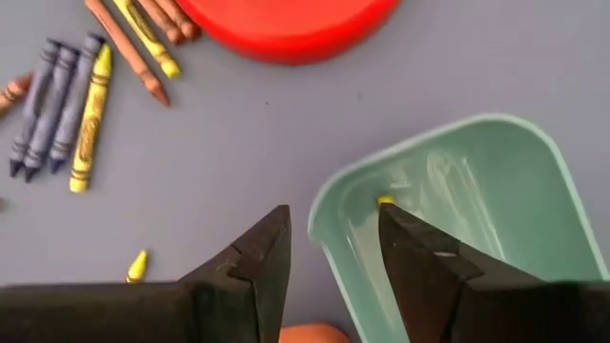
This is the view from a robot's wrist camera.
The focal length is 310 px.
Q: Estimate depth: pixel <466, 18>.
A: 17.0 centimeters.
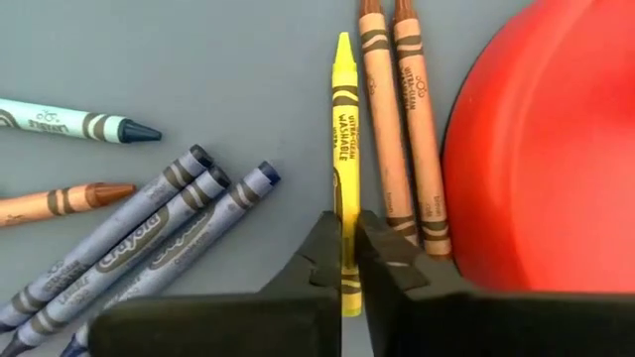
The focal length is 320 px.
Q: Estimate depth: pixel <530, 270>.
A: 8.9 centimeters.
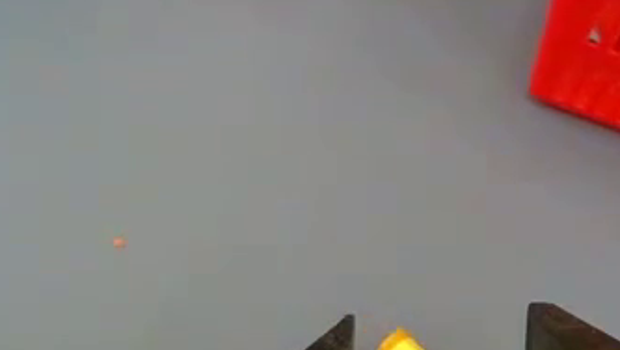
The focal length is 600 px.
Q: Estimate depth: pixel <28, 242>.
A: 15.0 centimeters.
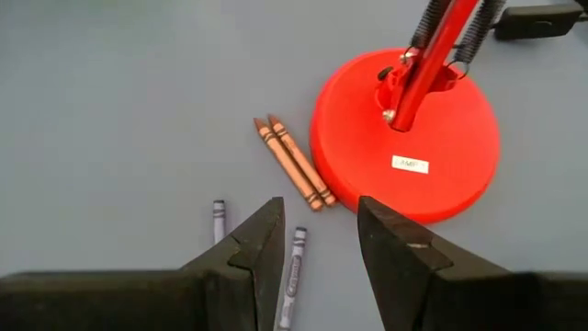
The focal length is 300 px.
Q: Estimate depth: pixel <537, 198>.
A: 24.3 centimeters.
